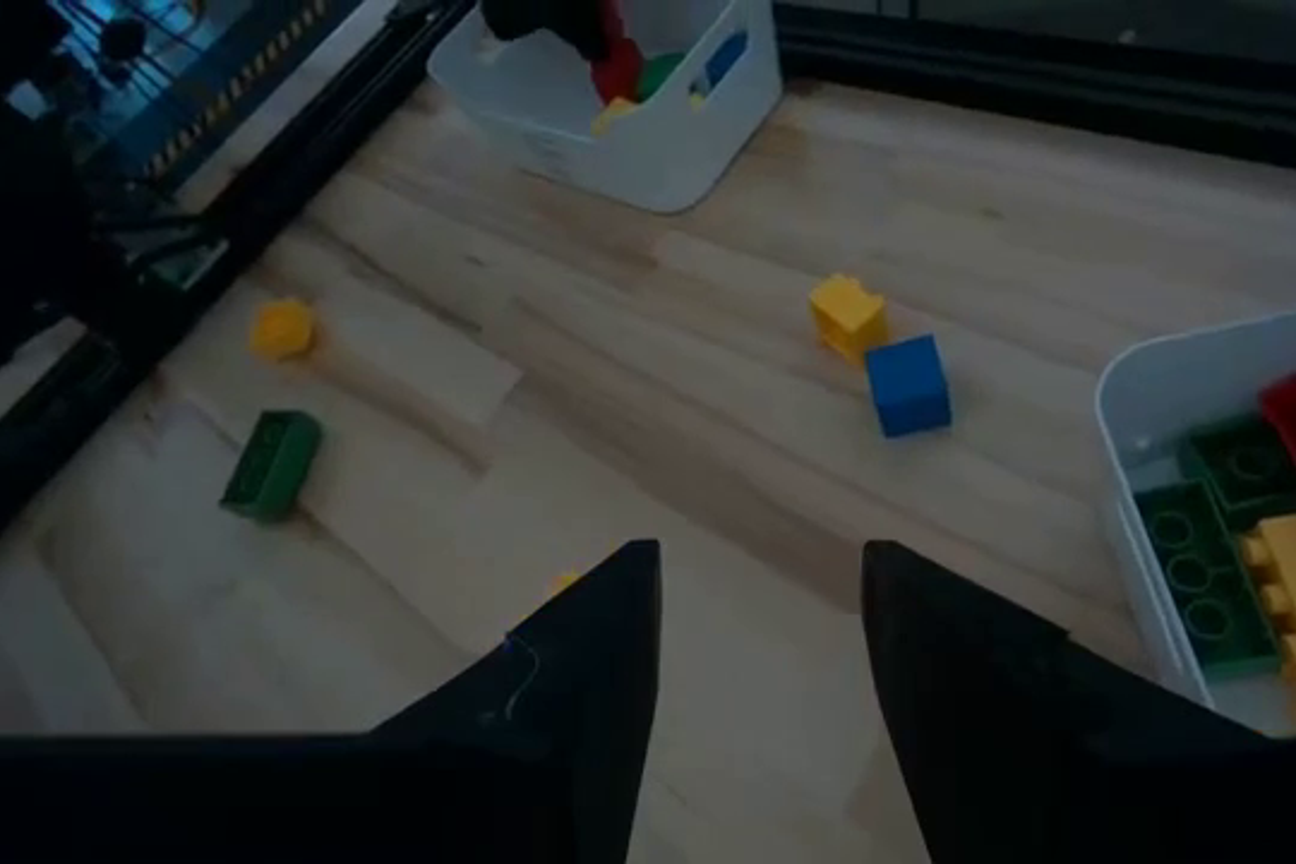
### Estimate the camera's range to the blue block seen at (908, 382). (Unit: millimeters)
About 325mm

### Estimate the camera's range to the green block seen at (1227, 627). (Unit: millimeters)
About 247mm

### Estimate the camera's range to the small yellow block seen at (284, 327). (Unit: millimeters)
About 511mm

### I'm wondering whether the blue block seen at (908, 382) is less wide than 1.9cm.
No

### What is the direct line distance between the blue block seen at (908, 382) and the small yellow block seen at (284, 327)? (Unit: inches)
About 16.1in

